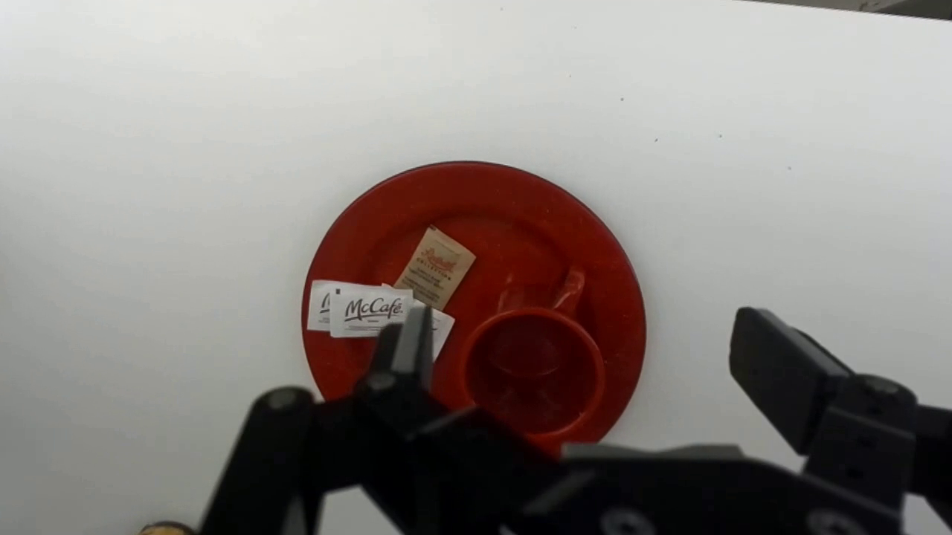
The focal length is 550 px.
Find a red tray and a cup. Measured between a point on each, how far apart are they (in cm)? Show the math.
Red tray: at (530, 231), depth ≈ 40.4 cm
Cup: at (533, 365), depth ≈ 42.9 cm
Offset in the image plane ≈ 10.4 cm
Depth offset = 42.9 − 40.4 = 2.5 cm
Distance = √(offset in the image plane² + depth offset²) = √(10.4² + 2.5²) = 10.7 cm
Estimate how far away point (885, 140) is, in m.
0.364
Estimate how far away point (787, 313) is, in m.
0.400
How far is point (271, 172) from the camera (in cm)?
42.3
